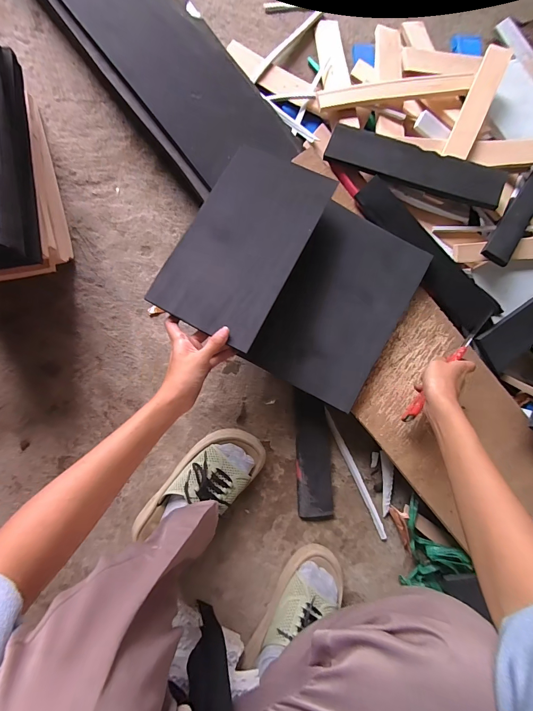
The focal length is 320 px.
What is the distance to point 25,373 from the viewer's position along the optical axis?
1.696ft

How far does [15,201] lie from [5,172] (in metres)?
0.030

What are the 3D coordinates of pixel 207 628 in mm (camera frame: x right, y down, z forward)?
(-75, 345, 399)

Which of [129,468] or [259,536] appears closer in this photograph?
[129,468]

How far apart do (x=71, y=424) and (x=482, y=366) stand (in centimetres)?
68.6

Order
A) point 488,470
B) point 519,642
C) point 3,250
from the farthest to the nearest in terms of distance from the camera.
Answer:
point 3,250
point 488,470
point 519,642

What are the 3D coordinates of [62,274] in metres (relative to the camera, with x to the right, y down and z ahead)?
(-0.341, -0.135, 0.528)

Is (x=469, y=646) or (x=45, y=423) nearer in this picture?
(x=469, y=646)

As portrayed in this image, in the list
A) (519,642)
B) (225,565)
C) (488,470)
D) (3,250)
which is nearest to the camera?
(519,642)

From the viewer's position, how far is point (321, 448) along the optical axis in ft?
1.833

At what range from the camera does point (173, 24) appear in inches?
20.62

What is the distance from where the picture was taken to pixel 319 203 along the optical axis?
454mm

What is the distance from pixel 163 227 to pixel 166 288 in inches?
8.33

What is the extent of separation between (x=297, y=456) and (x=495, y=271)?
0.449 m

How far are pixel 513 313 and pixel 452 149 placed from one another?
288 mm

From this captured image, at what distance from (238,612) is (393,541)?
293mm

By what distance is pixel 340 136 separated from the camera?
0.535 metres

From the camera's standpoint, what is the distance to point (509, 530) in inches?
10.81

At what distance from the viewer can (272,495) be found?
0.549 meters

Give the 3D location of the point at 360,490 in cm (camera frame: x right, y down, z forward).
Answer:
(16.7, 24.0, 56.1)

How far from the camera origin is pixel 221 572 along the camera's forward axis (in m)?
0.537

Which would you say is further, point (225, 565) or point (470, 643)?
point (225, 565)

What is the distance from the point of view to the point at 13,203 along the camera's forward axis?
14.77 inches
